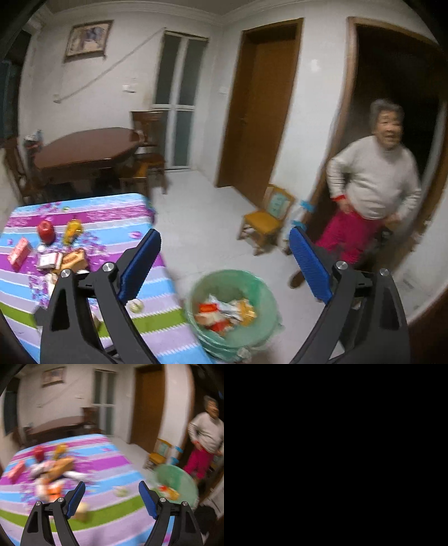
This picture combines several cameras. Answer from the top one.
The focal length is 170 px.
Q: Verify: the point at (348,63) has smaller depth from the camera than the small wooden chair at (266,221). Return a boolean.
A: True
Q: From the camera's point of view, how much farther is the point at (220,201) than the point at (237,256)? Roughly is fine. Spell it out.
A: Sixty-eight centimetres.
Q: Which one is more distant from the lens: the green-lined trash bin at (252,282) or the brown table at (81,151)?
A: The brown table.
